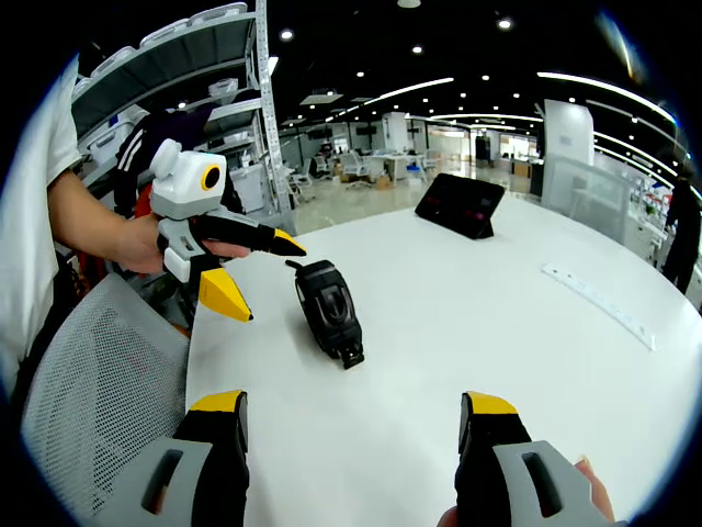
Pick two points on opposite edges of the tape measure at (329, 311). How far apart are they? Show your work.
Real size ~ 11.1 cm
Opposite edges: (312, 264), (350, 366)
Apparent size = sqrt((350 - 312)**2 + (366 - 264)**2) = 109 px
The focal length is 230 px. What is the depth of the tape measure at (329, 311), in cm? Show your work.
Distance = focal length * real size / apparent size = 230 * 11.1 / 109 = 23.4 cm
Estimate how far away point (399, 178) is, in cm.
425.7
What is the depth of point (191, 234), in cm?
16.7
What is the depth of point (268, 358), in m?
0.242
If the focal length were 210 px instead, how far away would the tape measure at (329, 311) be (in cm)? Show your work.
Distance = focal length * real size / apparent size = 210 * 11.1 / 109 = 21.4 cm
